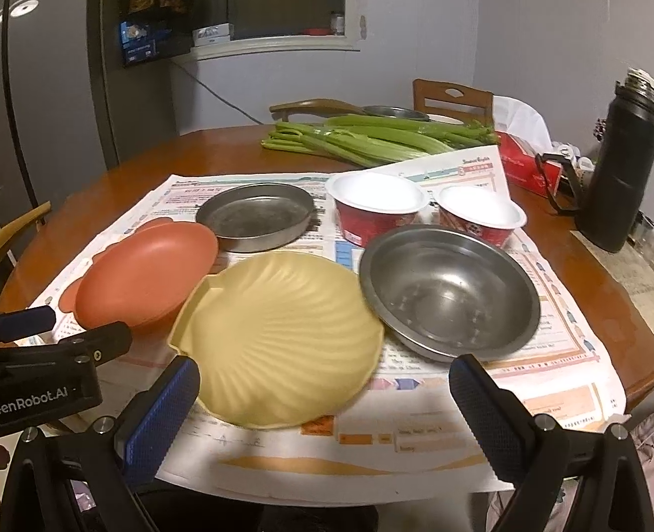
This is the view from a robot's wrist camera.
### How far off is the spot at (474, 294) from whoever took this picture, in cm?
25.8 cm

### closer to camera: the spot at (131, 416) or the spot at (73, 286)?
the spot at (131, 416)

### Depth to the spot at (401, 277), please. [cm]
26.5 cm

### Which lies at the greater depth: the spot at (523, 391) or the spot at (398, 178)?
the spot at (398, 178)

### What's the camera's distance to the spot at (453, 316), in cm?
24.1 cm

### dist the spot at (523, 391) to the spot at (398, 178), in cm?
26.2 cm

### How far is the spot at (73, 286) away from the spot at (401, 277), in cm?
31.2 cm

